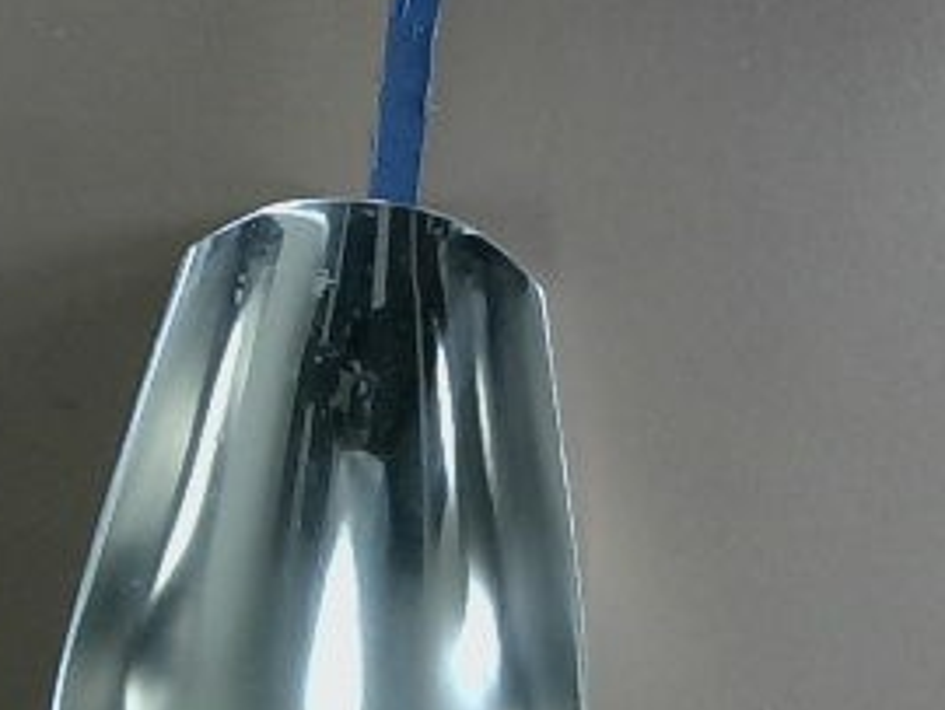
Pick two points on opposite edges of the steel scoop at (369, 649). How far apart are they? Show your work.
Actual size ≈ 9.6 cm
Edge pixels: (83, 593), (581, 692)
Apparent size = √((581 − 83)² + (692 − 593)²) = 508 px
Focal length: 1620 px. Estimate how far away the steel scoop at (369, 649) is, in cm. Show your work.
Distance = focal length × actual size / apparent size = 1620 × 9.6 / 508 = 30.6 cm
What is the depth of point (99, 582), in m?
0.305
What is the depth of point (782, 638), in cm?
33.3
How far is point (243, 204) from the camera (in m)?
0.331
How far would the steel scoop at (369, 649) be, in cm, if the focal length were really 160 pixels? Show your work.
Distance = focal length × actual size / apparent size = 160 × 9.6 / 508 = 3.0 cm
